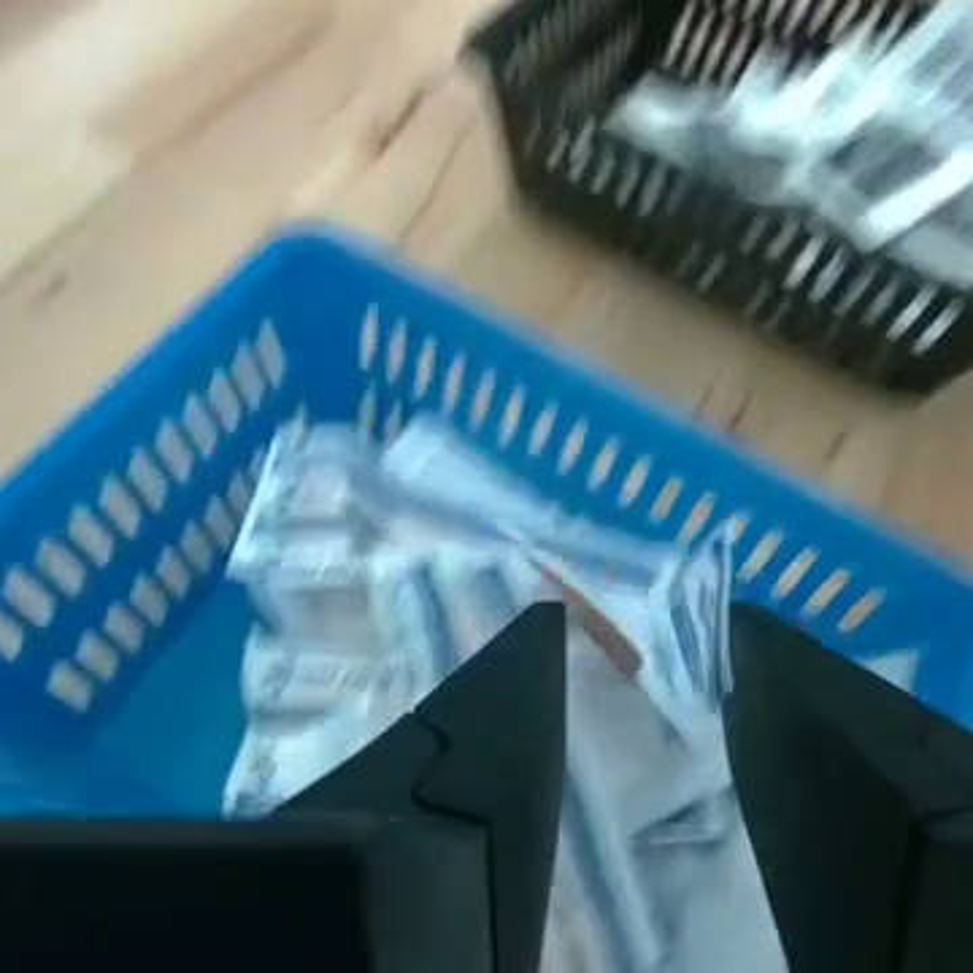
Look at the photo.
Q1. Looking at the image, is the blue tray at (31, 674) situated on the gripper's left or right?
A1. left

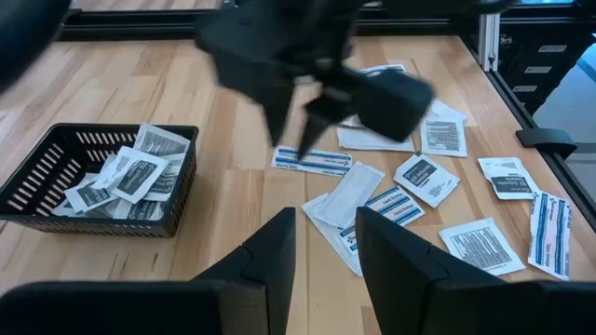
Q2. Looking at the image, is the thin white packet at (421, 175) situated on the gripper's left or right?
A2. right

